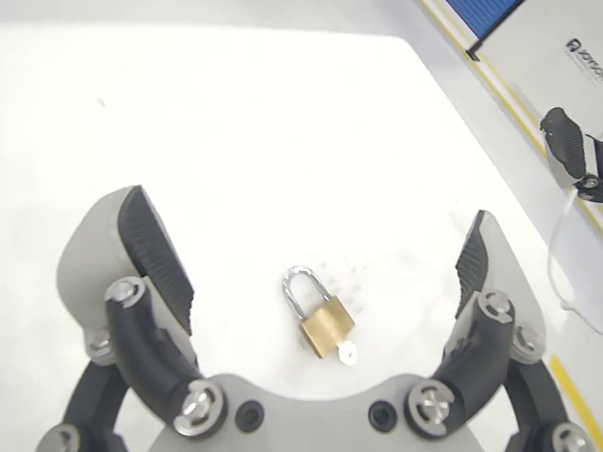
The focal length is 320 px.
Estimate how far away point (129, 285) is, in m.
0.080
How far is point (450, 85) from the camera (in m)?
2.283
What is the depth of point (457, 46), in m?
2.750
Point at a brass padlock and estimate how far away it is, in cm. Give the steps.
Position in the image: (328, 325)
Edge pixels: (289, 269), (352, 364)
Size in the image = √((352 - 289)² + (364 - 269)²) = 114 px
Real size ≈ 10.1 cm
Distance = focal length · real size / size in the image = 320 · 10.1 / 114 = 28.4 cm
